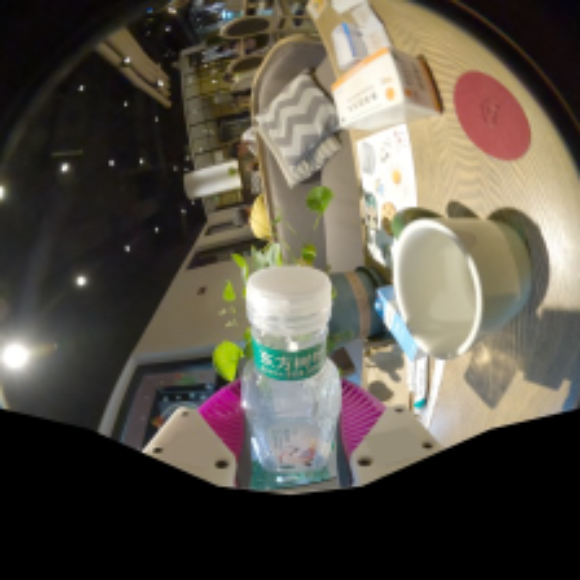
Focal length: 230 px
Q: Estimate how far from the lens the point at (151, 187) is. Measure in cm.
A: About 323.0 centimeters from the camera.
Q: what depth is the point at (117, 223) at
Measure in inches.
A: About 90.4 inches from the camera.
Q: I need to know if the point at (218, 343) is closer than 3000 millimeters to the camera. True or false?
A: true
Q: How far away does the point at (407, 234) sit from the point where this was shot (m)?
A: The camera is 0.128 meters from the point at (407, 234).
